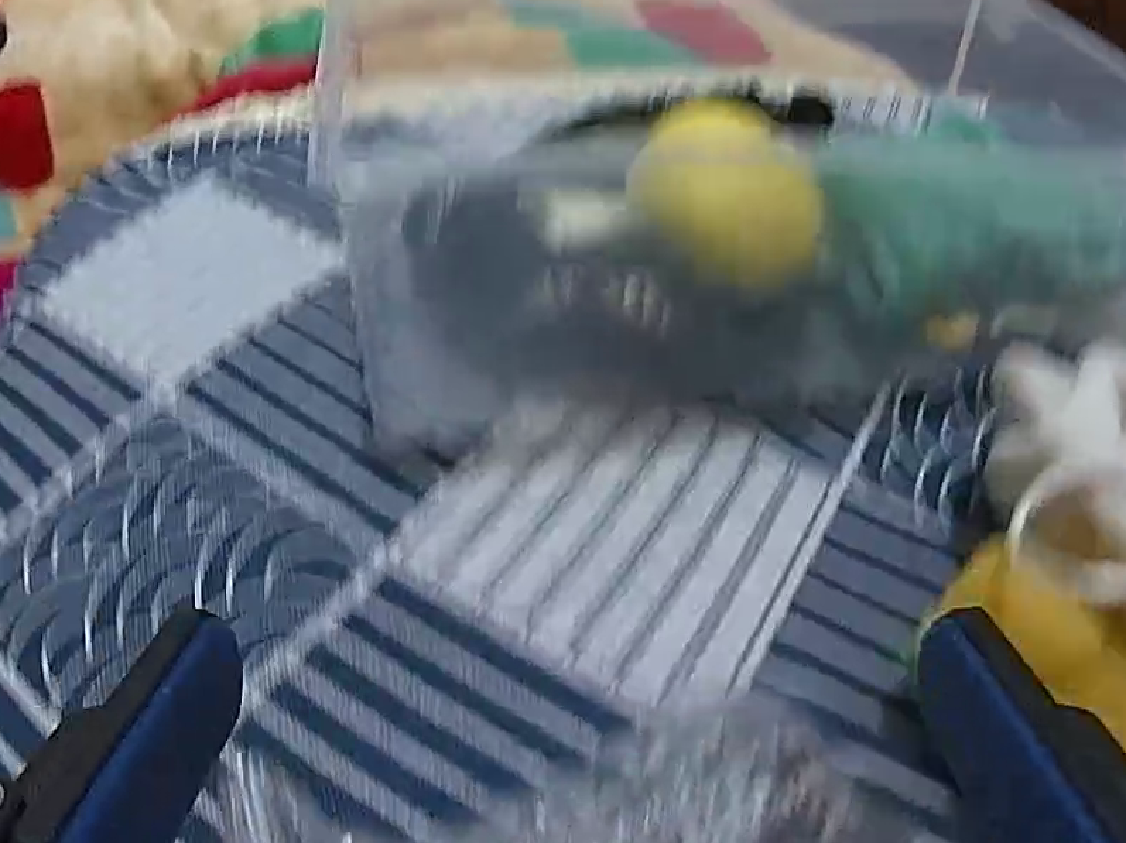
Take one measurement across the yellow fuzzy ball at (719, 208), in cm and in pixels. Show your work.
Real size ≈ 3.0 cm
Endpoints: (679, 248), (785, 143)
Size in the image = √((785 − 679)² + (248 − 143)²) = 149 px
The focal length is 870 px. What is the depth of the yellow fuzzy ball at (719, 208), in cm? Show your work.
Depth = focal length × real size ÷ size in the image = 870 × 3.0 ÷ 149 = 17.5 cm
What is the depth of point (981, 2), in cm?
30.5
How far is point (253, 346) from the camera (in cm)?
21.1
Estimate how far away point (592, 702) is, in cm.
15.3
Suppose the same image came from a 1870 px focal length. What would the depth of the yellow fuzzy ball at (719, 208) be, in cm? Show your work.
Depth = focal length × real size ÷ size in the image = 1870 × 3.0 ÷ 149 = 37.7 cm
